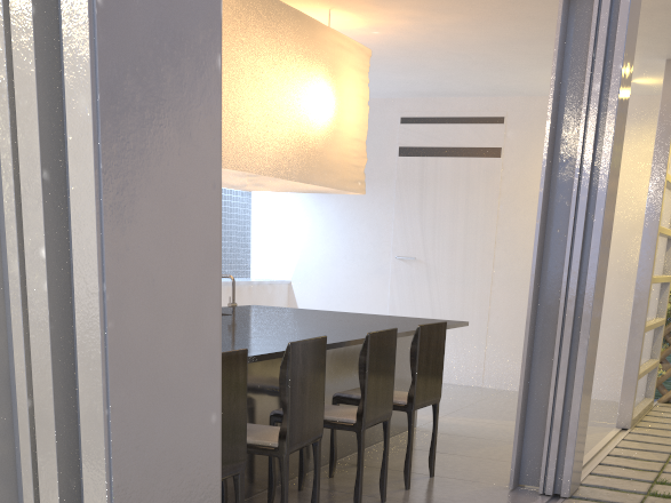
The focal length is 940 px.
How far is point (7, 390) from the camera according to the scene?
0.77 m

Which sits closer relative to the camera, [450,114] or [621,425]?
[621,425]

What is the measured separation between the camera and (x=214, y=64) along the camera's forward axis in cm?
77

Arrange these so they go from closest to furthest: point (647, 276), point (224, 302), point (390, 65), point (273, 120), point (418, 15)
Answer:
point (273, 120), point (418, 15), point (647, 276), point (390, 65), point (224, 302)

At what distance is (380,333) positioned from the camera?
211 centimetres

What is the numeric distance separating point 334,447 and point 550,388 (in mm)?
579

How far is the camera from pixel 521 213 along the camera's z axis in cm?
436

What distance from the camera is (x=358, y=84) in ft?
10.4

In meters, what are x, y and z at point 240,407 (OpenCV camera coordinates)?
(-0.16, 0.25, 1.59)

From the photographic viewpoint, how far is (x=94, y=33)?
0.65m

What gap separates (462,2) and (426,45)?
573mm

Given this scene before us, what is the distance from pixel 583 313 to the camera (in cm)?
233

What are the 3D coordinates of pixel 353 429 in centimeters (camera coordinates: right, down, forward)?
(4, 38, 206)

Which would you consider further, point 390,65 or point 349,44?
point 390,65

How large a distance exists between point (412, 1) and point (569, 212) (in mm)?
820

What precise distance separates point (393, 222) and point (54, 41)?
396 centimetres

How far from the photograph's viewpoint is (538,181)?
434 centimetres

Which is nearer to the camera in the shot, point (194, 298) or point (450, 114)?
point (194, 298)

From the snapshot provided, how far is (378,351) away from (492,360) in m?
2.38

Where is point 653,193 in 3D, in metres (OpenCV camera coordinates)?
(1.09, -0.18, 3.46)

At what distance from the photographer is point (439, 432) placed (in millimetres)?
3193

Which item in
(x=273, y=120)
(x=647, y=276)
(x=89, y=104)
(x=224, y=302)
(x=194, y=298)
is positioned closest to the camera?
(x=89, y=104)

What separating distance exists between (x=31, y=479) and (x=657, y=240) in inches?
122
